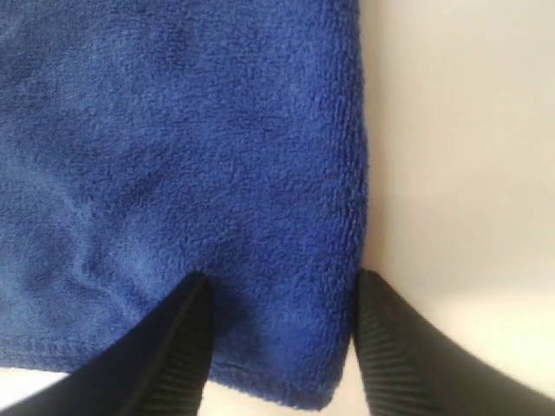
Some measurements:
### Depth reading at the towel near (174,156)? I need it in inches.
4.9 in

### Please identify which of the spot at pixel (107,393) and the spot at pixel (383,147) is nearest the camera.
the spot at pixel (107,393)

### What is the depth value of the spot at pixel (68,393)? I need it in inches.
2.5 in

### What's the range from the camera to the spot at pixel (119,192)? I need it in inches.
5.0 in

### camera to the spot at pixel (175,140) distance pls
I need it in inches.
4.8 in

